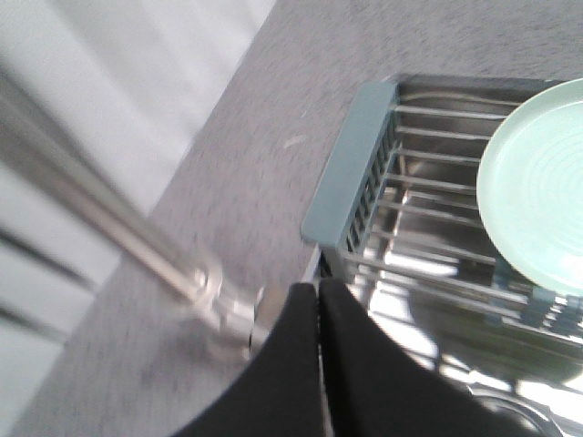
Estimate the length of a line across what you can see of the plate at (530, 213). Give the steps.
True size ≈ 15.4 cm
Edge pixels: (530, 99), (530, 279)
Size in the image = 279 - 99 = 180 px
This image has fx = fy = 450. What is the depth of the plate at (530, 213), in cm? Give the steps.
Depth = focal length × true size / size in the image = 450 × 15.4 / 180 = 38.5 cm
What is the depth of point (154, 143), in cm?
47.7
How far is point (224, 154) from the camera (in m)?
0.467
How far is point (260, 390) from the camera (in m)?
0.069
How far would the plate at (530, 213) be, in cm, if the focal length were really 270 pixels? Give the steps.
Depth = focal length × true size / size in the image = 270 × 15.4 / 180 = 23.1 cm
